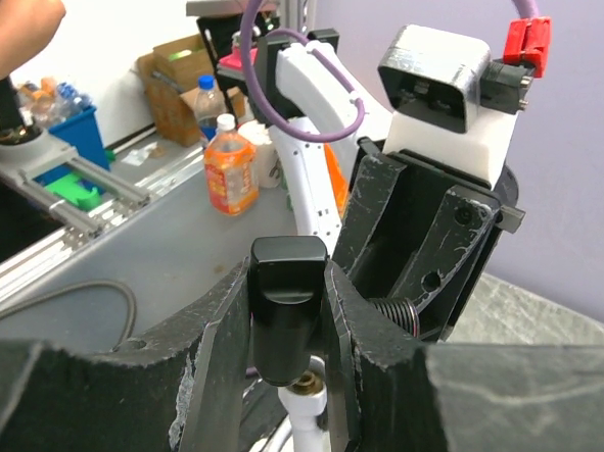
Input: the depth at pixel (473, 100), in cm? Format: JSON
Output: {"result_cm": 17.0}
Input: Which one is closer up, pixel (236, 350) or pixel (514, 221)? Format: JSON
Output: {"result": "pixel (236, 350)"}
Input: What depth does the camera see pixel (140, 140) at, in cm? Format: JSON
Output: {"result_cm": 255.8}
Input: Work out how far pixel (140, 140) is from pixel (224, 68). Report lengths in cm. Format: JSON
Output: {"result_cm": 140.9}
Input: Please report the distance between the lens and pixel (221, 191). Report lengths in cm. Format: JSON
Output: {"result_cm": 79.3}
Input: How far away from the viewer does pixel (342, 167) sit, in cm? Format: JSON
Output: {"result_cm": 37.9}
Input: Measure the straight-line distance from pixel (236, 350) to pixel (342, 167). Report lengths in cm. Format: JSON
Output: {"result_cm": 28.8}
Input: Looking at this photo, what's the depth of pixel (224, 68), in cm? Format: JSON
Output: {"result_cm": 137.6}
